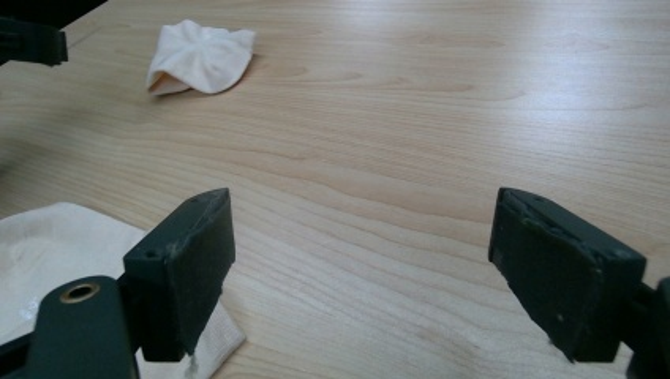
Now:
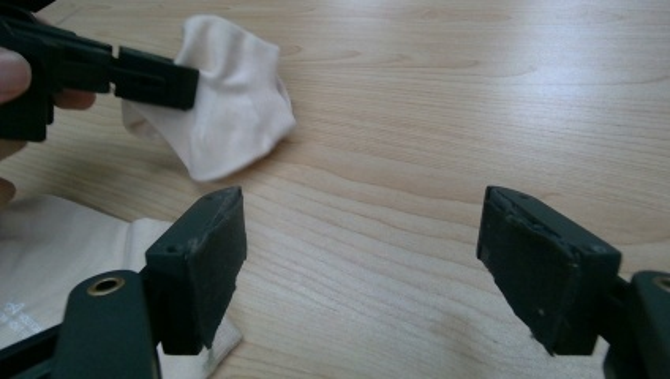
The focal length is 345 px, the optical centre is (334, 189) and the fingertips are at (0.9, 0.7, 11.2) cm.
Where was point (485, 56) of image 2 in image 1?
[479, 80]
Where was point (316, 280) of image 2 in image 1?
[315, 287]
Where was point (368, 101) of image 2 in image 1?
[368, 121]
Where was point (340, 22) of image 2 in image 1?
[344, 45]
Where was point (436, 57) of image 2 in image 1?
[433, 81]
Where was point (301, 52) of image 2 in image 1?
[307, 73]
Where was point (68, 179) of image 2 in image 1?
[88, 188]
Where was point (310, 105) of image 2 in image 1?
[313, 123]
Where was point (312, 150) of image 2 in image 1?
[314, 166]
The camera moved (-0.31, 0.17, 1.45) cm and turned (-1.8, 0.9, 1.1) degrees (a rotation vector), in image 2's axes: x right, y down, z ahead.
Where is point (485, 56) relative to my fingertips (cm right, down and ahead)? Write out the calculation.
Match in image 1: (479, 80)
Lens distortion: small
With the camera's turn undone = (479, 80) rotated by (1.8, -0.9, -1.1) degrees = (472, 66)
Shift in x = 472 − 485 = -13 px
Pixels from centre = 472 − 334 = 138 px
Depth = (focal length × move right − pixels from centre × move ahead) ÷ shift = (345 × (-0.31) − 138 × 1.45) ÷ (-13) = (-106.95 − 200.1) ÷ (-13) = -307.05 ÷ (-13) = 23.6 cm
Right of the camera ≈ 10.5 cm
Down from the camera ≈ -9.2 cm
Offset = (right, down, depth) − fingertips = (10.5, -9.2, 23.6) − (0.9, 0.7, 11.2) = (9.6, -9.9, 12.4) cm
Between the fingers? no
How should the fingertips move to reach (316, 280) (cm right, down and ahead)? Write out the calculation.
Match in image 1: (315, 287)
Lens distortion: small
With the camera's turn undone = (315, 287) rotated by (1.8, -0.9, -1.1) degrees = (312, 276)
Shift in x = 312 − 316 = -4 px, too small to triangulate
Depth ≈ 15.4 cm
Right of the camera = (x − centre x) × depth ÷ focal length = (316 − 334) × 15.4 ÷ 345 = -0.8 cm
Down from the camera = (y − centre y) × depth ÷ focal length = (280 − 189) × 15.4 ÷ 345 = 4.1 cm
Offset = (right, down, depth) − fingertips = (-0.8, 4.1, 15.4) − (0.9, 0.7, 11.2) = (-1.7, 3.4, 4.2) cm
Between the fingers? no
